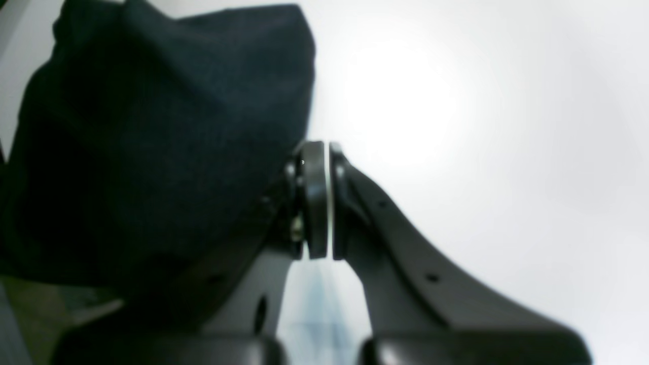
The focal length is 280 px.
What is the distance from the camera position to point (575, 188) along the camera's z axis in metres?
0.146

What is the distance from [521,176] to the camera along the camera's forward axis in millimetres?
152

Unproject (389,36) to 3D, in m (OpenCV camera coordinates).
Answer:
(0.043, -0.098, 0.186)

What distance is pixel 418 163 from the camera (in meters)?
0.162

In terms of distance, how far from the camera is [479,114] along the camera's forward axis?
0.164 metres

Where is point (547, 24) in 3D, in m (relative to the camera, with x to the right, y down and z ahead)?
(0.139, -0.099, 0.171)

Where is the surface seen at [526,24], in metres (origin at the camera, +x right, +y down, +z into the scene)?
(0.127, -0.100, 0.173)

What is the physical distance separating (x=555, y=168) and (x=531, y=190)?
1.8 cm

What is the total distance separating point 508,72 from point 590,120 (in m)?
0.051

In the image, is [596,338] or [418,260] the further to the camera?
[596,338]

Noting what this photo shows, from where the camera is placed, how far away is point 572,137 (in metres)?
0.153

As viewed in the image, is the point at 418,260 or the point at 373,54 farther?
the point at 373,54

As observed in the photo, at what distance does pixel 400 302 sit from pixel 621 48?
8.47 inches

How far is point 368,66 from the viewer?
0.183 meters

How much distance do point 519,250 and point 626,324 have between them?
0.055 m

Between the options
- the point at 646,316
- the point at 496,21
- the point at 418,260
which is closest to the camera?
the point at 418,260

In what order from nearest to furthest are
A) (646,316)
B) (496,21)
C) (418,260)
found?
1. (418,260)
2. (646,316)
3. (496,21)

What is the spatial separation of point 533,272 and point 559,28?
150mm

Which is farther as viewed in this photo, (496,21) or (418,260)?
(496,21)

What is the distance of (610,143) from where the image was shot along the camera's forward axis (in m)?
0.149

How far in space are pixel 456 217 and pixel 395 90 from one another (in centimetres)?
8.5

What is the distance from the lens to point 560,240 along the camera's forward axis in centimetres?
14.1

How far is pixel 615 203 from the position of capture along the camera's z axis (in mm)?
142
